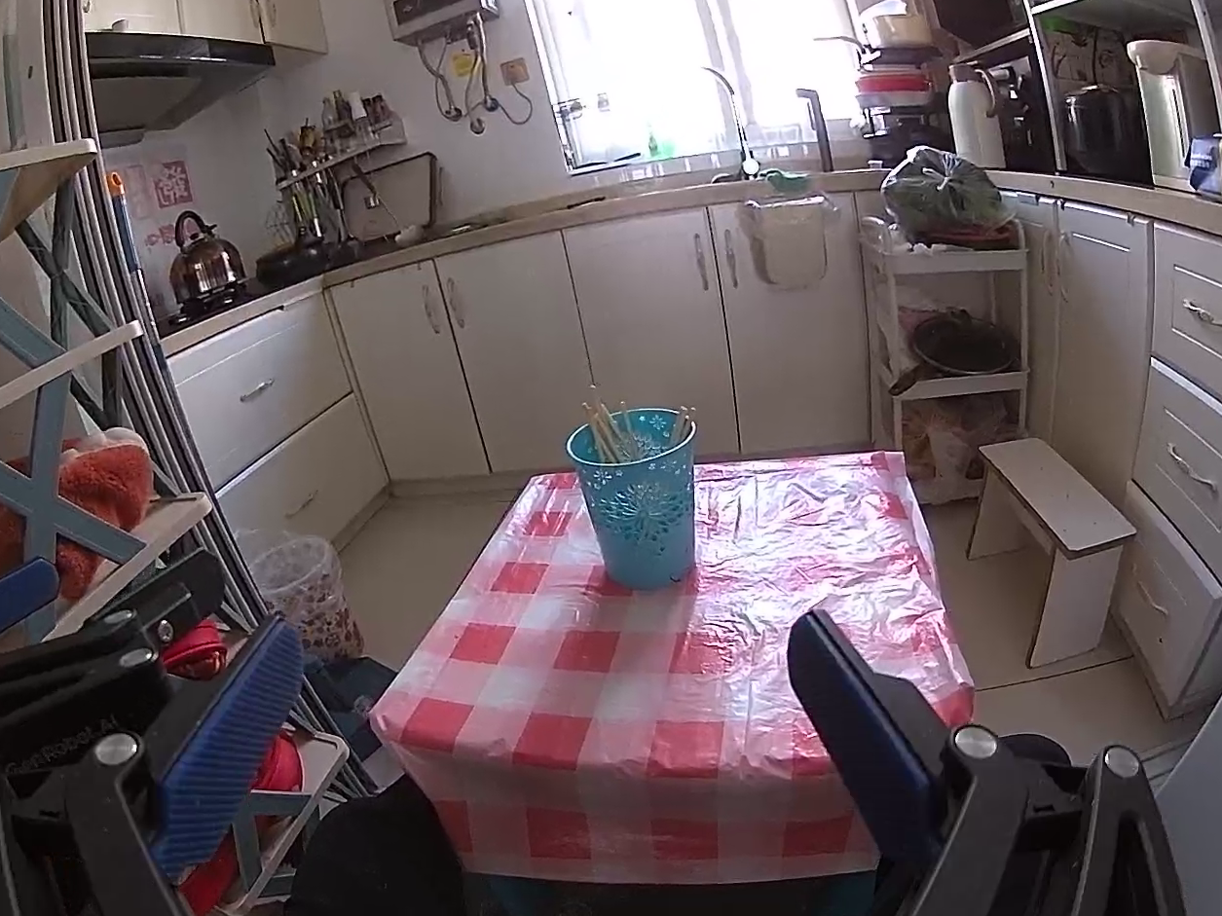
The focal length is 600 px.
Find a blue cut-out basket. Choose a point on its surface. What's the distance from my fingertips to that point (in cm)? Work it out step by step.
Where the fingertips would meet: pixel (551, 619), depth: about 12.9 cm
Blue cut-out basket: pixel (641, 502), depth: about 56.4 cm
Ahead = object depth - fingertip depth = 56.4 - 12.9 = 43.5 cm
Right of the fingertips: about 8.9 cm
Down from the fingertips: about 1.0 cm
Distance = sqrt(ahead^2 + right^2 + down^2) = sqrt(43.5^2 + 8.9^2 + 1.0^2) = 44.4 cm
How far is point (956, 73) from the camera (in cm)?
101.1
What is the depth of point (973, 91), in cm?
98.3
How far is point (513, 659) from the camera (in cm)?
55.8
